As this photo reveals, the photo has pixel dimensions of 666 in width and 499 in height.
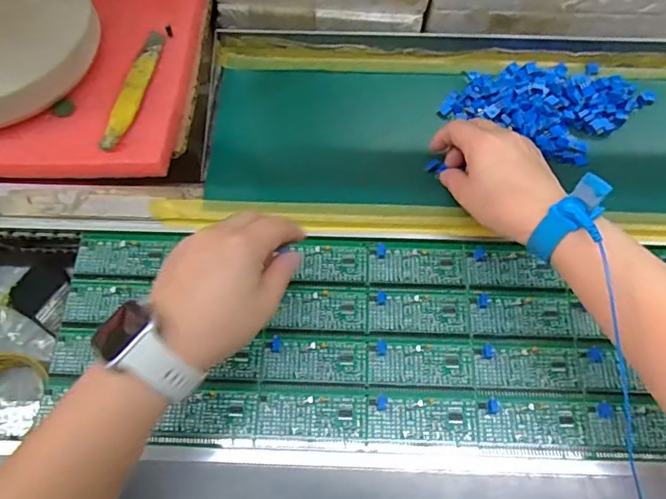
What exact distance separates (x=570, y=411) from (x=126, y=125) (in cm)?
41.3

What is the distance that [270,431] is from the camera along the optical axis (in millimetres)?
377

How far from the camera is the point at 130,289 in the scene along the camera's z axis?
0.421 metres

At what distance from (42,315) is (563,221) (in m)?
0.454

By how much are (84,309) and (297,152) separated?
0.223m

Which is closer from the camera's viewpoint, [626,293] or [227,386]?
[626,293]

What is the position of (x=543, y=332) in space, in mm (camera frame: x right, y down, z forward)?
(166, 65, 409)

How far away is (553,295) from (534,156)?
4.50 inches

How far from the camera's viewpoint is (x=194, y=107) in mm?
474

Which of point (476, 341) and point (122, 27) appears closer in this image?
point (476, 341)

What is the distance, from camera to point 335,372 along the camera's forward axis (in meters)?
0.397

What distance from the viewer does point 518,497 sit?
1.152ft

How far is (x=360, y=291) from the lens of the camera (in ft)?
1.386

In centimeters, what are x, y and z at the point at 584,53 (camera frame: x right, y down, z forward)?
(24.3, -18.9, 50.4)

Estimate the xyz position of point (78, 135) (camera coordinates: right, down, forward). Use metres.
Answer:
(-0.214, -0.096, 0.438)

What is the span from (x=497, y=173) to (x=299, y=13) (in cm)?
30.3

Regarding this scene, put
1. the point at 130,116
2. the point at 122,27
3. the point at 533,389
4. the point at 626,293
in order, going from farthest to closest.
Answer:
the point at 122,27 > the point at 130,116 > the point at 533,389 > the point at 626,293

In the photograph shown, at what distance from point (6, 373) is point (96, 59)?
29.6cm

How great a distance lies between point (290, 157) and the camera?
469mm

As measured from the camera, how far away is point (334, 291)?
1.387 feet

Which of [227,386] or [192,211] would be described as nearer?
[227,386]

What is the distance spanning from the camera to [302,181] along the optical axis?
1.536 feet

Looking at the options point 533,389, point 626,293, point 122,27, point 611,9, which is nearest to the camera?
point 626,293
